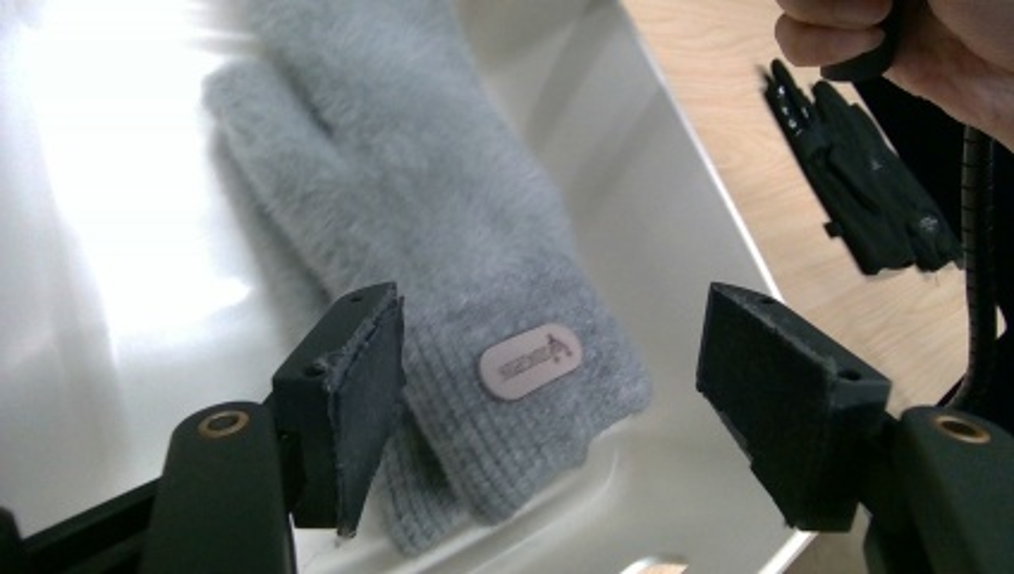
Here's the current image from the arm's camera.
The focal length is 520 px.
The 3D distance between the labelled mitten at 407,192 and the small pink oval label at 527,362 comes to 2.5 in.
The small pink oval label at 527,362 measures 0.6 in across.
The range from the camera to the labelled mitten at 407,192 is 6.2 in.
